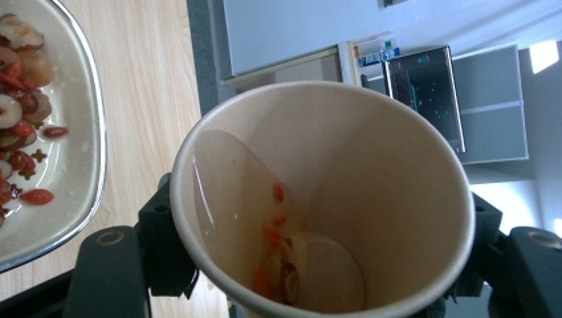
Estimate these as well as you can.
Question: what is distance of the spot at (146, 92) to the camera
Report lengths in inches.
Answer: roughly 14.5 inches

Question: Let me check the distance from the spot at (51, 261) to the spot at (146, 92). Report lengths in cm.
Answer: roughly 21.4 centimeters

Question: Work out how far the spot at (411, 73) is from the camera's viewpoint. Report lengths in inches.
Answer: roughly 67.0 inches

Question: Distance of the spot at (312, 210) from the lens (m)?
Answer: roughly 0.139 meters

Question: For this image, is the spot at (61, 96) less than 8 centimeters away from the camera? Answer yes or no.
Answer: no

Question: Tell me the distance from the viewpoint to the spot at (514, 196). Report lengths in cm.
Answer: roughly 212.1 centimeters

